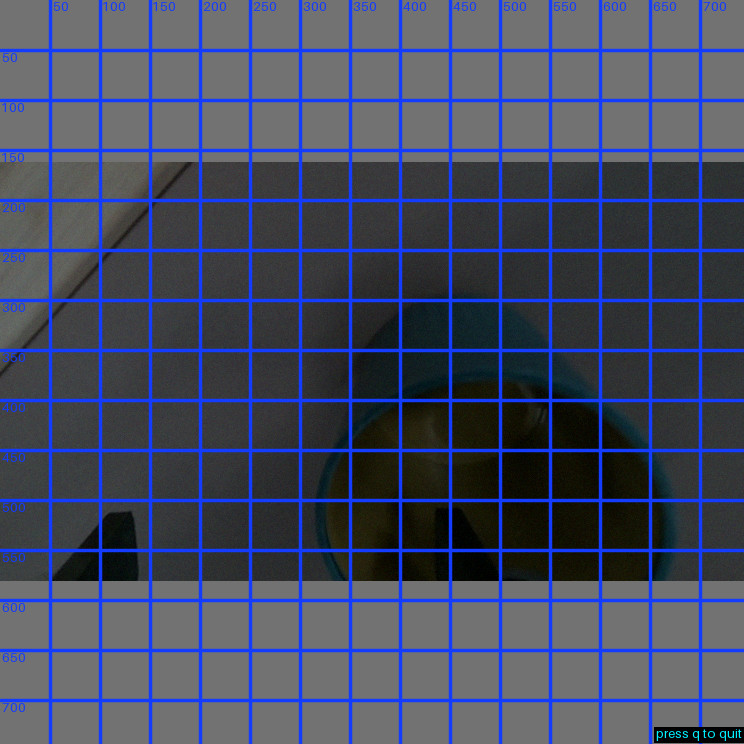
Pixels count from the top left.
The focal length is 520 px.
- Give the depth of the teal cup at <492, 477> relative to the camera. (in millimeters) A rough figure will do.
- It's roughly 199 mm from the lens.
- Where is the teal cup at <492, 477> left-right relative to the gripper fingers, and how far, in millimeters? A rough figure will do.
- That's 77 mm to the right.
